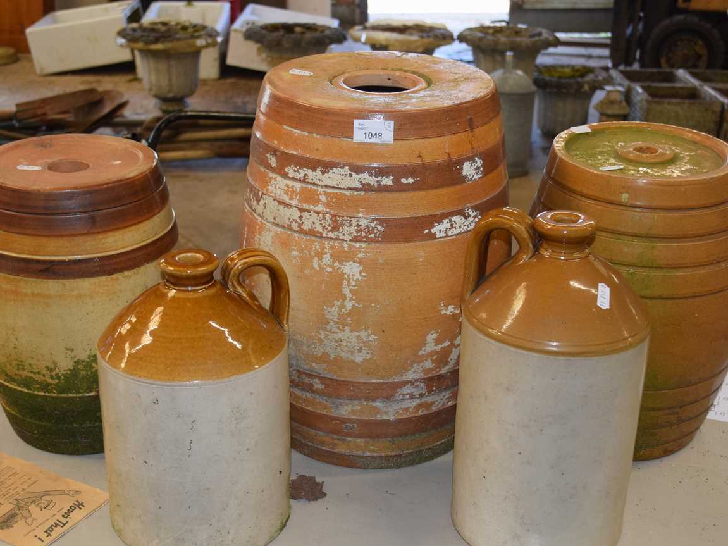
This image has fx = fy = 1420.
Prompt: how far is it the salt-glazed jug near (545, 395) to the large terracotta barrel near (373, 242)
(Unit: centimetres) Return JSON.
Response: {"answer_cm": 23}

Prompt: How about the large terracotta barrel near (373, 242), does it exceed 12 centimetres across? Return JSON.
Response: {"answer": true}

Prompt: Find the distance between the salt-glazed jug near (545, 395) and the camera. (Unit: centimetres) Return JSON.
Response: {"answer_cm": 128}

